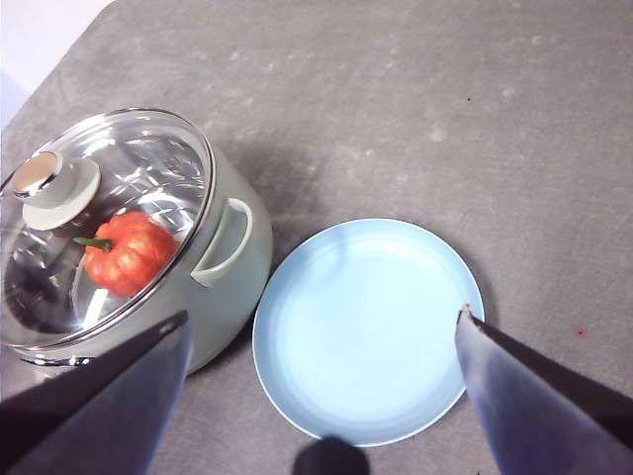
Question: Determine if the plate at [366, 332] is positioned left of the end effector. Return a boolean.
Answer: False

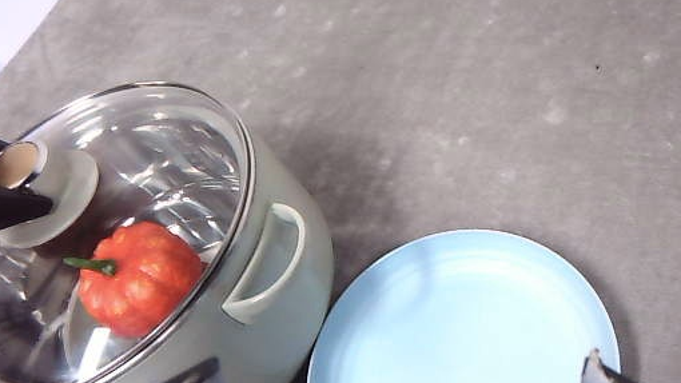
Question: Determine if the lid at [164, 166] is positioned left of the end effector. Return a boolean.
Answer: True

